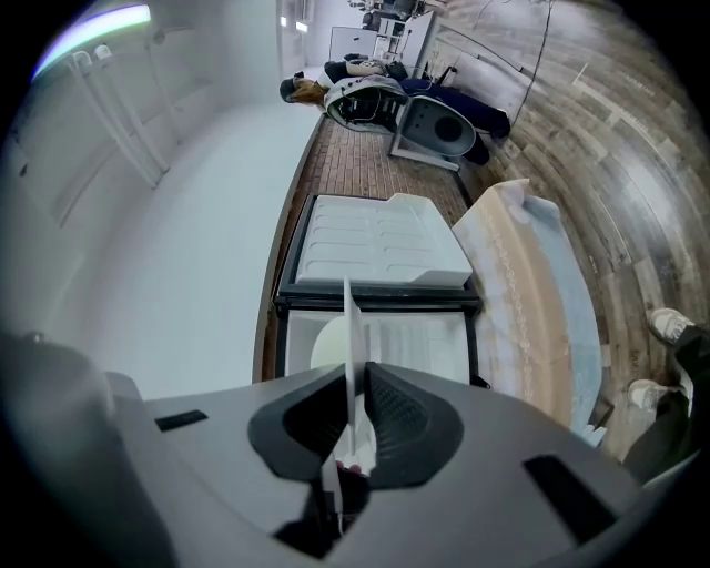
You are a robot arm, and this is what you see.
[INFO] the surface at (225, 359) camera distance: 20.3 inches
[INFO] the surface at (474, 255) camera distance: 16.3 inches
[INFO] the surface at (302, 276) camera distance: 12.9 inches
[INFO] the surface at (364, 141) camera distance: 53.1 inches
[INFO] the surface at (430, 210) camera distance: 19.3 inches
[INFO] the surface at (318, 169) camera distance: 43.4 inches
